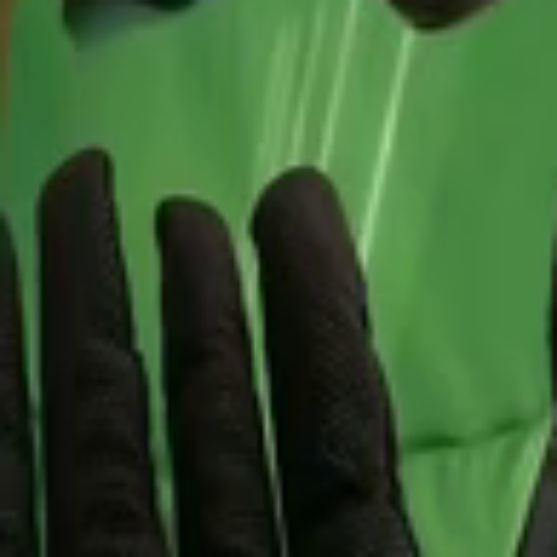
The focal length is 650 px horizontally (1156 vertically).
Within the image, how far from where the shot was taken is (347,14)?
4.038ft

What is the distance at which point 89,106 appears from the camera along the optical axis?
1.21 m

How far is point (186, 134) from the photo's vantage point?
4.061ft

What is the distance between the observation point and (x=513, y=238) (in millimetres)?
1273

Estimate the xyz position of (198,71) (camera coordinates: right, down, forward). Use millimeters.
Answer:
(-154, -214, 1226)

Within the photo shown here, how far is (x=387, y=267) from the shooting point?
1.30 m

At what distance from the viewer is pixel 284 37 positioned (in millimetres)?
1228

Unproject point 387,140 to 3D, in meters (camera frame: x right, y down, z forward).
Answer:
(0.193, -0.139, 1.266)

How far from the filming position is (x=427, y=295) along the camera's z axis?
4.261 feet

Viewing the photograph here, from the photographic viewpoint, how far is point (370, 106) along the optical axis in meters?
1.26

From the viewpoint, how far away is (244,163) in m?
1.25

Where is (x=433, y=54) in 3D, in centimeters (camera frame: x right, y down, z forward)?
(26.8, -22.0, 124.9)
